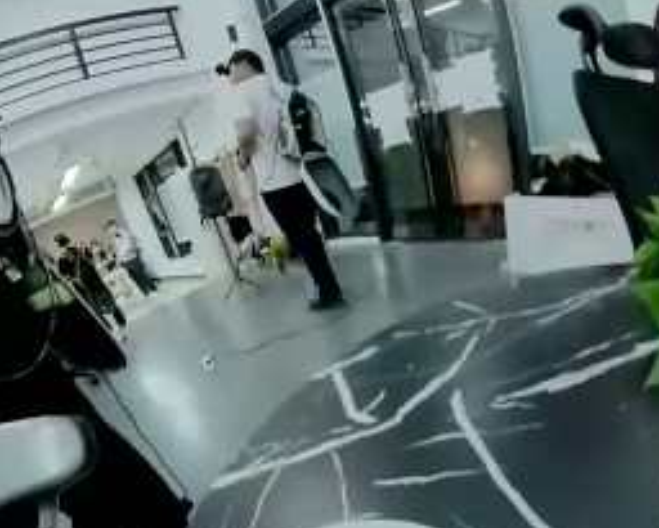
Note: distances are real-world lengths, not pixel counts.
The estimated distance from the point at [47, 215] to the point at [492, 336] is 5.76 metres.
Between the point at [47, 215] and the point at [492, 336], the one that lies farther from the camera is the point at [47, 215].
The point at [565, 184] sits 2.44 metres from the camera.
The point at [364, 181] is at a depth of 4.35 metres.
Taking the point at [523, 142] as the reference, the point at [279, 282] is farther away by 0.86 metres.
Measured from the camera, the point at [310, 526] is 0.18 metres away.
